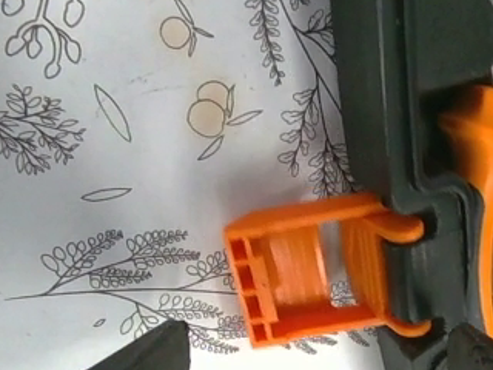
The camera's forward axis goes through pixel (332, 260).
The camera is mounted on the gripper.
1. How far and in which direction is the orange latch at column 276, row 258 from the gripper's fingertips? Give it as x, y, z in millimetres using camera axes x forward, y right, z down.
(6, -10, -19)
